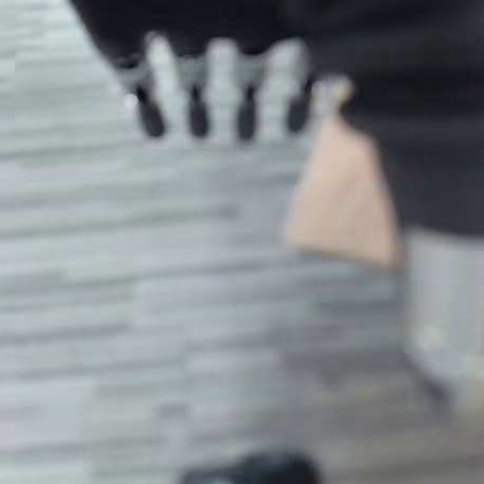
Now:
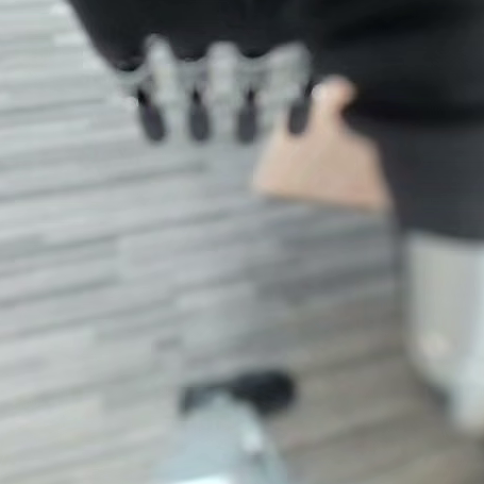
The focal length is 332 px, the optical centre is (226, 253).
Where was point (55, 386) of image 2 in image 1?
[45, 442]
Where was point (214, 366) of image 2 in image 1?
[219, 448]
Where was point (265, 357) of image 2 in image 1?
[282, 446]
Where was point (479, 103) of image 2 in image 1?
on the gripper
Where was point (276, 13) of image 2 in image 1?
on the gripper
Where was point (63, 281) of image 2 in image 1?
[75, 323]
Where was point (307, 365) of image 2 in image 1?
[335, 465]
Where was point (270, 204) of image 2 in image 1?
[307, 259]
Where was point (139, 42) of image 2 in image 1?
on the gripper
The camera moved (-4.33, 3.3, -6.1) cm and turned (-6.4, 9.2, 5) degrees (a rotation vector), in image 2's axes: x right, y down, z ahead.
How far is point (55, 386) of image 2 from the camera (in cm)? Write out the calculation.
Match in image 1: (45, 442)
Lens distortion: small
Corrected for the turn = (45, 442) rotated by (6.4, -9.2, -5) degrees = (0, 429)
Disparity in x = 0 − 55 = -55 px
Pixels from centre = 0 − 226 = -226 px
Depth = (focal length × move right − pixels from centre × move ahead) ÷ disparity = (332 × (-4.33) − (-226) × (-6.1)) ÷ (-55) = (-1437.56 − 1378.6) ÷ (-55) = -2816.16 ÷ (-55) = 51.2 cm
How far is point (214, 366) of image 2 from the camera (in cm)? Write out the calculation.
Match in image 1: (219, 448)
Lens distortion: small
Corrected for the turn = (219, 448) rotated by (6.4, -9.2, -5) degrees = (182, 405)
Disparity in y = 405 − 366 = 39 px
Pixels from centre = 405 − 253 = 152 px
Depth = (focal length × move down − pixels from centre × move ahead) ÷ disparity = (332 × 3.3 − 152 × (-6.1)) ÷ 39 = (1095.6 − (-927.2)) ÷ 39 = 2022.8 ÷ 39 = 51.9 cm
